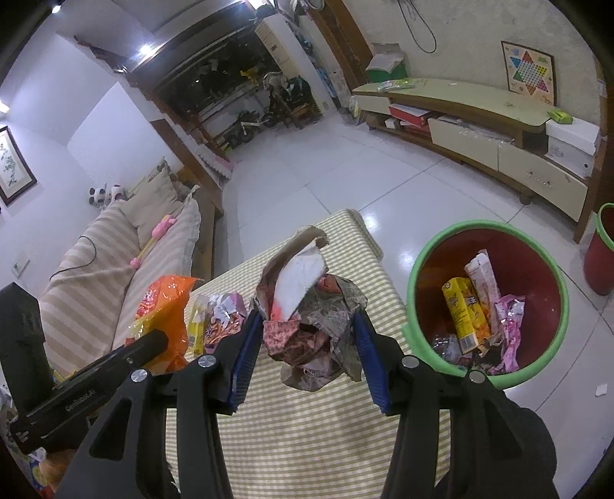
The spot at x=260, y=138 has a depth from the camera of 348.5cm.
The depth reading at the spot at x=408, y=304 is 27.9cm.
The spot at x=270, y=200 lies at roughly 174.0cm from the camera.
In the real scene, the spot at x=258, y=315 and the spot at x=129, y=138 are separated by 223.4cm, point to point.
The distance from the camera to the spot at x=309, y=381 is 11.5cm.
